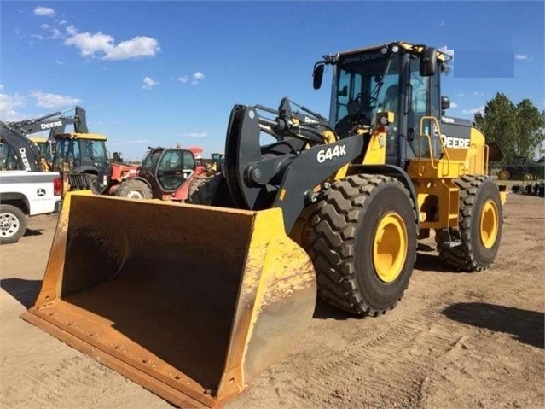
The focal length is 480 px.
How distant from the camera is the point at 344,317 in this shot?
4.41m

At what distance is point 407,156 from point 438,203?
73 centimetres

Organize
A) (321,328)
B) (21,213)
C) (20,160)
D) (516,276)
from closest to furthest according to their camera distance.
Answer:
(321,328), (516,276), (21,213), (20,160)

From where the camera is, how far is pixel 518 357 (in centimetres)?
362

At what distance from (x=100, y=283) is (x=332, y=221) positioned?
240cm

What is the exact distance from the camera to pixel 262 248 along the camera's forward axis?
308 centimetres

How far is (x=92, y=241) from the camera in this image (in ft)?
15.4

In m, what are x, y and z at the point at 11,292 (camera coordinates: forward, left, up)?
(5.44, 2.98, -1.00)

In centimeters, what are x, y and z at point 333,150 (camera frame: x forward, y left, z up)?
(447, -58, 50)

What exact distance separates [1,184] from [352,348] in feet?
26.9

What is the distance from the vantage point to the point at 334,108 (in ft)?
20.5

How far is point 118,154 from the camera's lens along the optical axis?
17.3m

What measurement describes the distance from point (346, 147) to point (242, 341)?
7.80ft

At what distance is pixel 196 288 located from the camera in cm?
404

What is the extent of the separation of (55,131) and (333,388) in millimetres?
16573

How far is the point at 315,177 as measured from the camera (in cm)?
429

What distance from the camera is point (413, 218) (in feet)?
15.6

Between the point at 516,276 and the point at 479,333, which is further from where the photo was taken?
the point at 516,276

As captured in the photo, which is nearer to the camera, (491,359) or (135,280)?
(491,359)

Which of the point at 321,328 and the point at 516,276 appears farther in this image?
the point at 516,276

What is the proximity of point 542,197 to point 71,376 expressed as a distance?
78.5 feet

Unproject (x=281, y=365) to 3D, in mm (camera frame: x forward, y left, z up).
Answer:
(3414, -61, -1157)

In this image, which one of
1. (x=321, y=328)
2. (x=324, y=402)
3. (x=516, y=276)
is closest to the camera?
(x=324, y=402)
